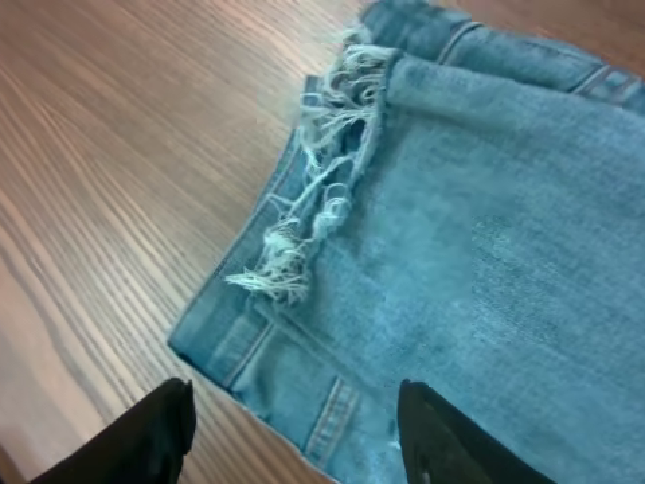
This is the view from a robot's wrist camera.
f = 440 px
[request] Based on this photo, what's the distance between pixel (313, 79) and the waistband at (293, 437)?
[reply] They're about 191 millimetres apart.
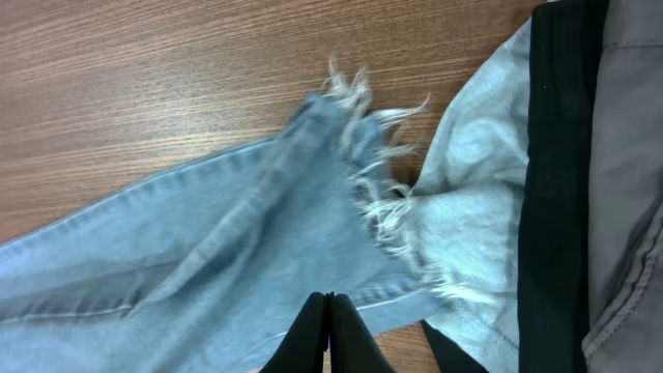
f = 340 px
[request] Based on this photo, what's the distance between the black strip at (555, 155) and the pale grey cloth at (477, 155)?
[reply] They're about 33 millimetres apart.
